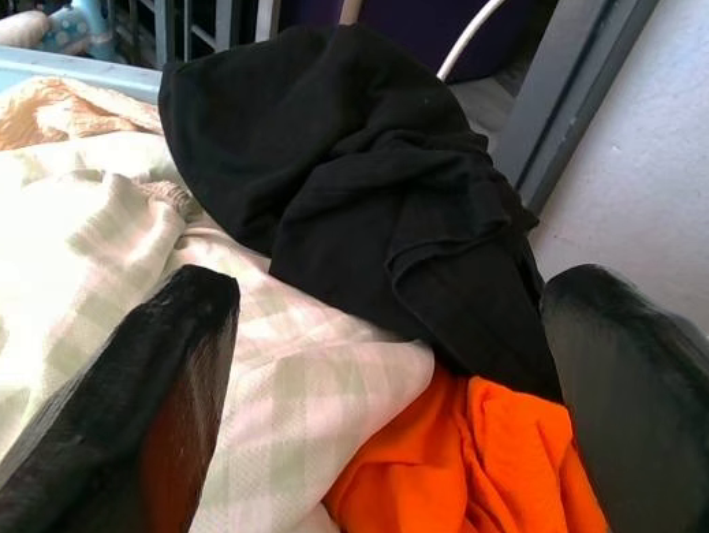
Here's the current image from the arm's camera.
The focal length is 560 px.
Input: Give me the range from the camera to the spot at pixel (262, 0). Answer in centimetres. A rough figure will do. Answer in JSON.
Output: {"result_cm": 109}
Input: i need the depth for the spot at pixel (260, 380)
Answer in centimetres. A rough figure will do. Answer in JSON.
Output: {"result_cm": 17}
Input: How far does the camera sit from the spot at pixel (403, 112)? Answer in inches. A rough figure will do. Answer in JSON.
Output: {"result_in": 10}
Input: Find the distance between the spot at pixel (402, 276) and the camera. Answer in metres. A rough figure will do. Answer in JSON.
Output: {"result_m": 0.22}
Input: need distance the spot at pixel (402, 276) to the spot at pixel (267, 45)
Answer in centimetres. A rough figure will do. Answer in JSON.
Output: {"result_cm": 16}
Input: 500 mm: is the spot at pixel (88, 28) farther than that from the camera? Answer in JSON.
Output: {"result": true}
